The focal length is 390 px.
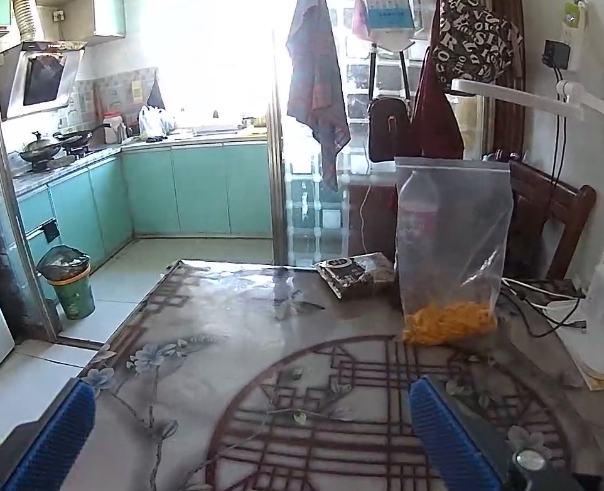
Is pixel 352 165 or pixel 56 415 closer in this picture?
pixel 56 415

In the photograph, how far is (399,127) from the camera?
3.461 ft

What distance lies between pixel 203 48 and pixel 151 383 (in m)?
3.033

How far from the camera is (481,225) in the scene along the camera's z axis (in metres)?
0.538

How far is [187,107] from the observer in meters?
3.021

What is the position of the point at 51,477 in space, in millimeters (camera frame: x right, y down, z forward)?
(-64, 61, 72)

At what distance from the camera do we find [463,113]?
1118 mm

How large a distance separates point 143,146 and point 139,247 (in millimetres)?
778

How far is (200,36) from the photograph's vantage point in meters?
2.788

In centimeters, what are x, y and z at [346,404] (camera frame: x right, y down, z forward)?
(5.9, 19.3, 44.7)

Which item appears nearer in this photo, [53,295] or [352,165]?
[352,165]

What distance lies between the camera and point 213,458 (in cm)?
36.6

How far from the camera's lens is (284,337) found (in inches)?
22.59

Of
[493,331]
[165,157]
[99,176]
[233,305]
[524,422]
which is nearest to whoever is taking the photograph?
[524,422]

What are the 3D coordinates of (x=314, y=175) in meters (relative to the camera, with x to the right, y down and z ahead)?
(0.042, -0.225, 1.235)

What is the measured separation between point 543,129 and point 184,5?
9.742ft

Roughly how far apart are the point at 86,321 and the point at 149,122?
67.47 inches

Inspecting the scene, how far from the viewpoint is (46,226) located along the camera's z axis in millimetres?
1913

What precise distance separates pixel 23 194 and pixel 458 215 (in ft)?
6.905

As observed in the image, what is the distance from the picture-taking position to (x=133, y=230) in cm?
294.1

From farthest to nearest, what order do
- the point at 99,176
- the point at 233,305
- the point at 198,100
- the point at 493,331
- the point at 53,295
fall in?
the point at 198,100
the point at 99,176
the point at 53,295
the point at 233,305
the point at 493,331

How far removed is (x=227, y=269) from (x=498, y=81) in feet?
2.809

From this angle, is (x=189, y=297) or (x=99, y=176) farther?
(x=99, y=176)
